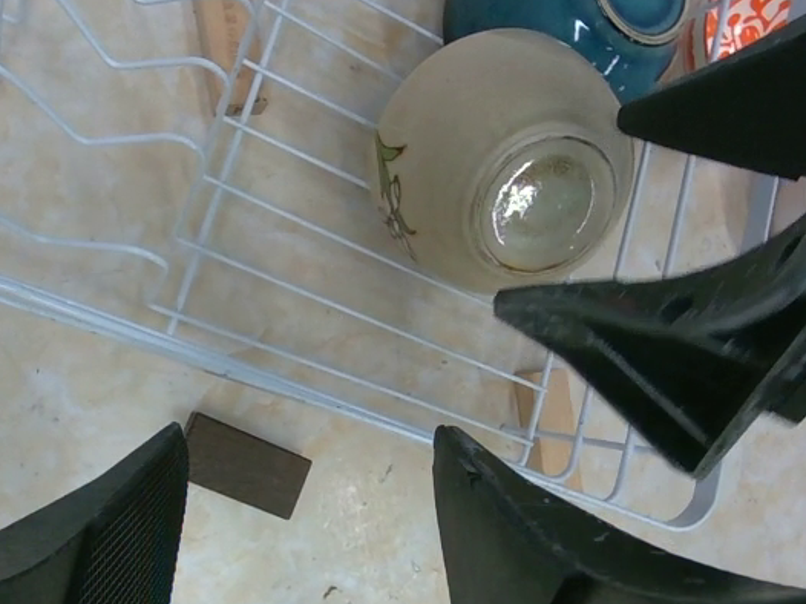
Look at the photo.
Quick one: is the beige bowl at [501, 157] leftward of the tool tip? Answer in JSON.
Answer:
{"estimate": false}
Quick one: is the dark block leftward of the tool tip? Answer in JSON.
Answer:
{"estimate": true}
Estimate how much forward motion is left before the fingertips draw level with the dark block. (in cm) A rough figure will do. Answer in JSON.
Answer:
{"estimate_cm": 7}
Along the approach axis only, how far from the fingertips to the beige bowl, in cm? A rough figure will do. Answer in JSON.
Answer:
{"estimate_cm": 14}
